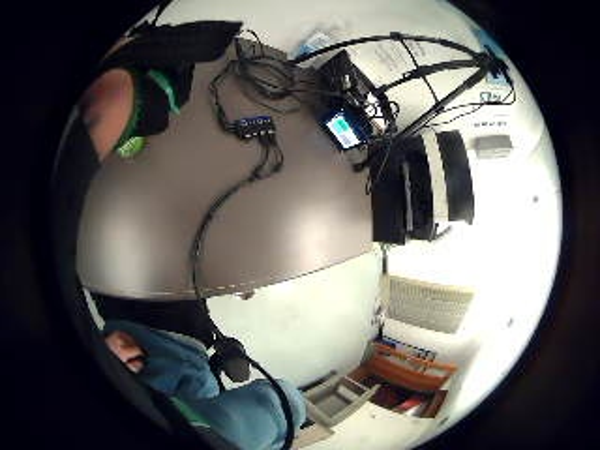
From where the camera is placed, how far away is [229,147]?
0.813ft

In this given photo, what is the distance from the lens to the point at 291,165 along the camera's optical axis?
1.087ft

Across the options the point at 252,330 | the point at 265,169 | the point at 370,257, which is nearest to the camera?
the point at 265,169

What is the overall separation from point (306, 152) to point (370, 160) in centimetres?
23.6

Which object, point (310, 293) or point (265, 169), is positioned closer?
point (265, 169)

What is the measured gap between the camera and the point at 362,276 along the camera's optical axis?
186.1 cm

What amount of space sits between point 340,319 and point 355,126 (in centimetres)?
205.7

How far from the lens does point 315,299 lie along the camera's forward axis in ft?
4.493

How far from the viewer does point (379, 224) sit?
65.7 centimetres

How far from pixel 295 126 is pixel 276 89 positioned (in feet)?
0.428

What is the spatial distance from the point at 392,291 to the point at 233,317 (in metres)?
2.250

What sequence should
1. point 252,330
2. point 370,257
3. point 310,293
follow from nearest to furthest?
point 252,330 < point 310,293 < point 370,257

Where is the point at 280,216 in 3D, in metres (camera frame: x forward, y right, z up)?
(0.308, -0.053, 0.000)

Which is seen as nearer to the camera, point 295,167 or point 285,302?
point 295,167

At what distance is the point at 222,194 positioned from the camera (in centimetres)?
24.0

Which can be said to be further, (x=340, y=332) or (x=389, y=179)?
(x=340, y=332)

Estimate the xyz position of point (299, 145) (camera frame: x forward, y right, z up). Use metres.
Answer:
(0.347, -0.014, 0.188)

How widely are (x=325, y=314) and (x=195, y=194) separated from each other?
5.750ft

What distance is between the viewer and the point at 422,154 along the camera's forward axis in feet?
1.787

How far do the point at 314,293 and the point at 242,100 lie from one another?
1.564 metres

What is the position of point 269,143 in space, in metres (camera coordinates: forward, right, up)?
(0.297, -0.081, 0.169)

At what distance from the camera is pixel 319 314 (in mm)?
1388

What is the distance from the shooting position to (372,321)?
79.80 inches
